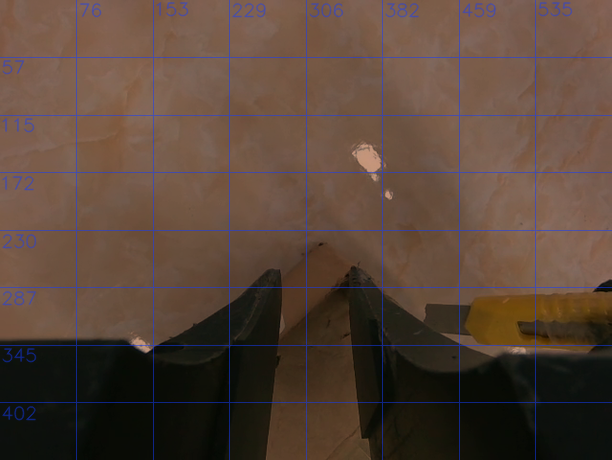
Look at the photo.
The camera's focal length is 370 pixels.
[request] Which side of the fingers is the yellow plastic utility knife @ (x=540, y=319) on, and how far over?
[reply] Around 2.9 inches to the right.
